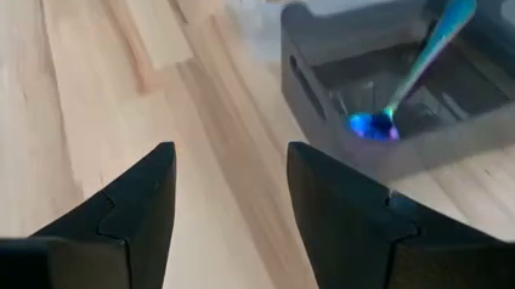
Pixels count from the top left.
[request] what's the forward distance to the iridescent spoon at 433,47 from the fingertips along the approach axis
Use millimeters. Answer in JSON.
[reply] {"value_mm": 231}
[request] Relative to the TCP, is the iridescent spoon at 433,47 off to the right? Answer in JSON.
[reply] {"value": true}
